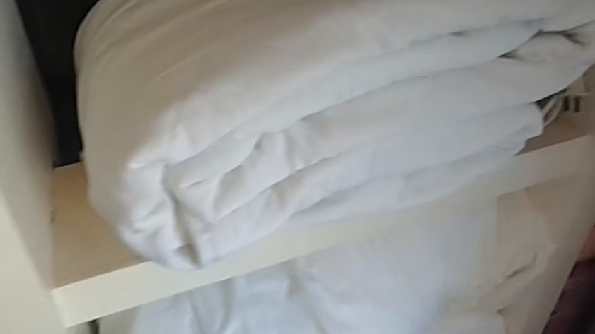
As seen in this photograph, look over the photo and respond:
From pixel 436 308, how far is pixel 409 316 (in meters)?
0.064

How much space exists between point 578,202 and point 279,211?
0.370m

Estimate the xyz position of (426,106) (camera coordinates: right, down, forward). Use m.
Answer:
(0.095, -0.046, 0.375)

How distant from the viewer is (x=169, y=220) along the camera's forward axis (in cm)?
32.0

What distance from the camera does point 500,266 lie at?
602 millimetres

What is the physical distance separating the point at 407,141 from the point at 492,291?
0.335m

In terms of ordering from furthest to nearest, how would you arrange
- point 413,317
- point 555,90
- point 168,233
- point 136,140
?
point 413,317 → point 555,90 → point 168,233 → point 136,140

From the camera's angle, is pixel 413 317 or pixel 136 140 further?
pixel 413 317

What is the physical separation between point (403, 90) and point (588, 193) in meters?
0.301

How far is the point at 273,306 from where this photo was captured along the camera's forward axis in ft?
1.491

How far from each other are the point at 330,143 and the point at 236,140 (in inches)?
2.73

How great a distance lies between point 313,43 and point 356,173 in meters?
0.112

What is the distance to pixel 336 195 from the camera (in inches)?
14.65

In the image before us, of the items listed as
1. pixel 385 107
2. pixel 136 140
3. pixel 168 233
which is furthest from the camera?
pixel 385 107

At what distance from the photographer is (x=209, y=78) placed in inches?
11.52

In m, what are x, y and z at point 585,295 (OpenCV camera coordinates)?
(0.377, 0.170, 0.696)

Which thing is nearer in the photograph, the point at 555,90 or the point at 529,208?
the point at 555,90

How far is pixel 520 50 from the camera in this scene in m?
0.392

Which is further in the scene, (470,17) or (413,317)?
(413,317)

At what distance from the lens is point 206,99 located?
287 millimetres

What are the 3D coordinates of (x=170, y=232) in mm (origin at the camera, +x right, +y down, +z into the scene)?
(-89, 45, 321)

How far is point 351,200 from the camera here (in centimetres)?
38.9

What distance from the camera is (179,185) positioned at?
1.026 feet
